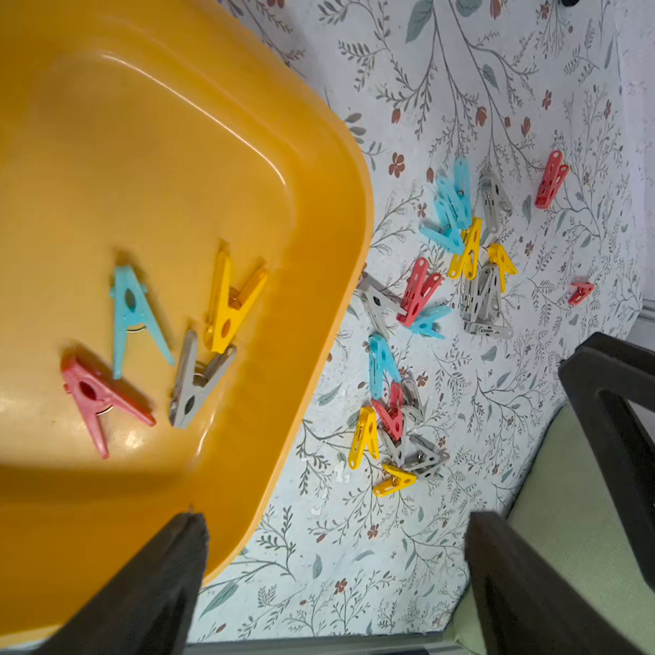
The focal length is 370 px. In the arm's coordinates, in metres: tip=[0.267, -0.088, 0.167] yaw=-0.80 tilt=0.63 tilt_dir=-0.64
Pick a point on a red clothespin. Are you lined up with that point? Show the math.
Red clothespin: pixel (95, 397)
Spot straight below the gripper: (187, 335)
Gap right in the picture ≈ -0.049 m
Gap up in the picture ≈ -0.017 m
Picture right, in the arm's axes = (cos(yaw), sin(yaw)) = (cos(-0.80), sin(-0.80)) = (0.697, -0.717)
Picture up, in the arm's axes = (-sin(yaw), cos(yaw)) = (0.717, 0.697)
Move = gap right × picture right + gap up × picture up = -0.049 × (0.697, -0.717) + (-0.017) × (0.717, 0.697) = (-0.046, 0.023) m
Target = tip + move = (0.267, -0.088) + (-0.046, 0.023) = (0.221, -0.065) m
Length of the move = √((-0.046)² + 0.023²) = 0.051 m
Lined up (within 0.02 m)? 0.051 ≥ 0.02, so no
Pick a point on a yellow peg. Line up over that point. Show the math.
Yellow peg: pixel (230, 305)
Spot straight below the gripper: (187, 335)
Gap right in the picture ≈ 0.027 m
Gap up in the picture ≈ 0.012 m
Picture right, in the arm's axes = (cos(yaw), sin(yaw)) = (cos(-0.80), sin(-0.80)) = (0.697, -0.717)
Picture up, in the arm's axes = (-sin(yaw), cos(yaw)) = (0.717, 0.697)
Move = gap right × picture right + gap up × picture up = 0.027 × (0.697, -0.717) + 0.012 × (0.717, 0.697) = (0.027, -0.011) m
Target = tip + move = (0.267, -0.088) + (0.027, -0.011) = (0.294, -0.099) m
Length of the move = √(0.027² + (-0.011)²) = 0.029 m
Lined up before moving (within 0.02 m)? 0.029 ≥ 0.02, so no
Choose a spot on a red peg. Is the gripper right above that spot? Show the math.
Red peg: pixel (558, 169)
Spot straight below the gripper: (187, 335)
Gap right in the picture ≈ 0.410 m
Gap up in the picture ≈ 0.082 m
Picture right, in the arm's axes = (cos(yaw), sin(yaw)) = (cos(-0.80), sin(-0.80)) = (0.697, -0.717)
Picture up, in the arm's axes = (-sin(yaw), cos(yaw)) = (0.717, 0.697)
Move = gap right × picture right + gap up × picture up = 0.410 × (0.697, -0.717) + 0.082 × (0.717, 0.697) = (0.345, -0.237) m
Target = tip + move = (0.267, -0.088) + (0.345, -0.237) = (0.612, -0.325) m
Length of the move = √(0.345² + (-0.237)²) = 0.419 m
Lined up (within 0.02 m)? 0.419 ≥ 0.02, so no
